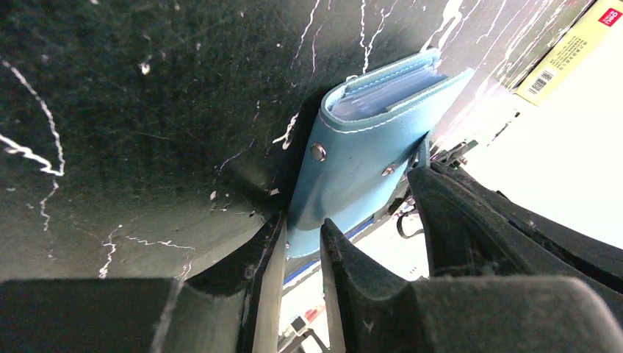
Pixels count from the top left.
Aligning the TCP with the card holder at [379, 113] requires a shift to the right.
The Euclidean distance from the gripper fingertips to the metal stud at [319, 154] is 5.2 cm.
